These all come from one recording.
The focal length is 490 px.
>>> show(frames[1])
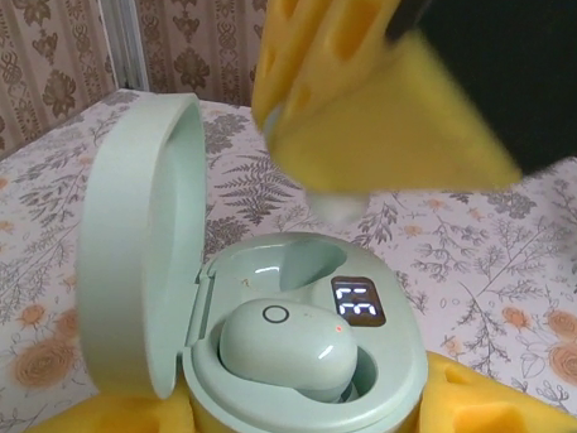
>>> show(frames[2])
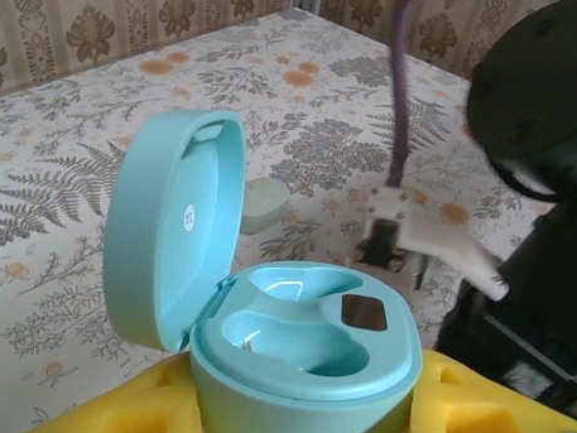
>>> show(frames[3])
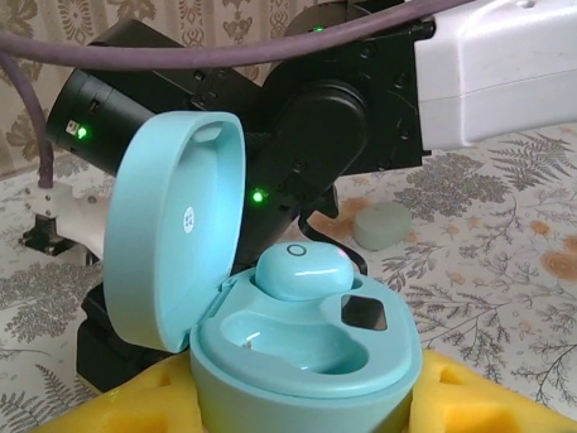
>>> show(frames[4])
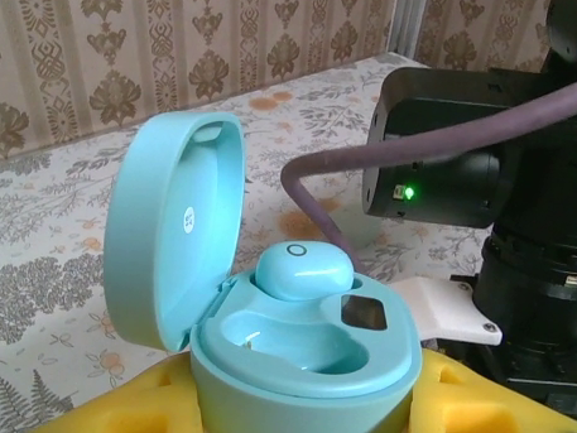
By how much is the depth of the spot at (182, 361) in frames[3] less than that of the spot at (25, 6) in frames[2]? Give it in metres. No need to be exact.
0.45m
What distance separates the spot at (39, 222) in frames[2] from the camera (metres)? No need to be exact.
0.40m
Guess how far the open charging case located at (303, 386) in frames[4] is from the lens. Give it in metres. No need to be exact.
0.07m
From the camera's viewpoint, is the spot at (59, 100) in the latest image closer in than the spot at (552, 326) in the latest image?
no
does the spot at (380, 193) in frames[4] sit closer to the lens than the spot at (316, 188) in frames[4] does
yes
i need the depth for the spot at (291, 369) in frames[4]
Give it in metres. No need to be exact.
0.07m
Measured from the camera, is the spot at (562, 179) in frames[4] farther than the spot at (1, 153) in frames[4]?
no
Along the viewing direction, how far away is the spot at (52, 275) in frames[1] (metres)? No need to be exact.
0.45m
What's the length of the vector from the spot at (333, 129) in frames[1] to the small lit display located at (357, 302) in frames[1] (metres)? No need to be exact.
0.03m
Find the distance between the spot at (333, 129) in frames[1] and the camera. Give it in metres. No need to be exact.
0.07m
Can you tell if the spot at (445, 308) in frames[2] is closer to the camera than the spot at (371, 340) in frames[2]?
no
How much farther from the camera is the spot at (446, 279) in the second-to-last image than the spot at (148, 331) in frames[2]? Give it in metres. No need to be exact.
0.36m
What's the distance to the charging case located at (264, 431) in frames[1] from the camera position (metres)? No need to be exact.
0.07m
